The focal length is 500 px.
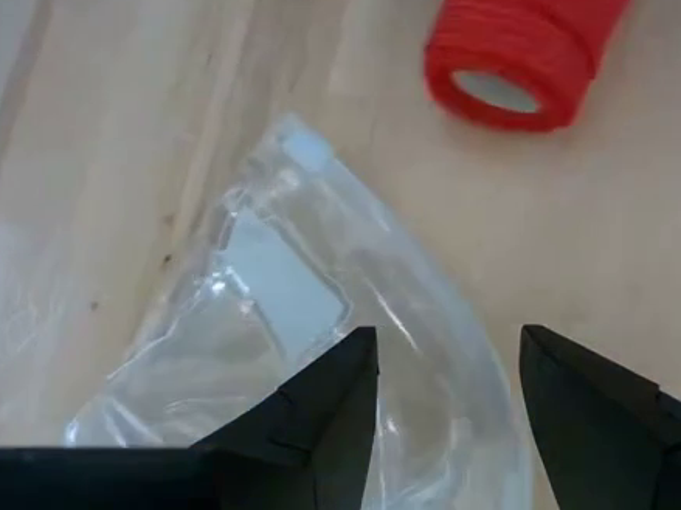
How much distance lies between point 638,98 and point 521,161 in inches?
1.47

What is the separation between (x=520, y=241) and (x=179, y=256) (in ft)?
0.38

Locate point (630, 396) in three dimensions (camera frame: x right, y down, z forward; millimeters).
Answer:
(40, 20, 66)

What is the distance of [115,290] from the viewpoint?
7.45 inches

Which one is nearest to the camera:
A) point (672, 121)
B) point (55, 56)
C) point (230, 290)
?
point (672, 121)

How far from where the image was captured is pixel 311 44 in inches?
7.01

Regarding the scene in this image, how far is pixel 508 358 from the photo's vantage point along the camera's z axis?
0.14 m

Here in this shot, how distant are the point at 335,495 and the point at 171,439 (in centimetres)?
12.0

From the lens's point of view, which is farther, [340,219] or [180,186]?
[180,186]

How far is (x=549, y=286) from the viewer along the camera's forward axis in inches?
5.45

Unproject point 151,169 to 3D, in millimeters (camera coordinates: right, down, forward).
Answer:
(-69, -31, 193)

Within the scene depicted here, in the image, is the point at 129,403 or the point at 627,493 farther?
the point at 129,403

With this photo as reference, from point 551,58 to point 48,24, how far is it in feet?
0.68

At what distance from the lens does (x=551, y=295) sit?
0.14 metres

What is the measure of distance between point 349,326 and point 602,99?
0.10 m

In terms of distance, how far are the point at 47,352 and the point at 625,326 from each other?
0.20 m

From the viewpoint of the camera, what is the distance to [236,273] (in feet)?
0.57

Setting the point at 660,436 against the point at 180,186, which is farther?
the point at 180,186

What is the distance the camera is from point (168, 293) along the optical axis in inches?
7.14

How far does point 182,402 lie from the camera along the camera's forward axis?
173mm

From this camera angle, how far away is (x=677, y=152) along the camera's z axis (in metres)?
0.13

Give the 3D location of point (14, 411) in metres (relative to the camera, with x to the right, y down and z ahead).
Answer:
(-0.119, 0.058, 0.195)

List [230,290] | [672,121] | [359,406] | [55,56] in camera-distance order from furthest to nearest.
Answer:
[55,56] → [230,290] → [672,121] → [359,406]
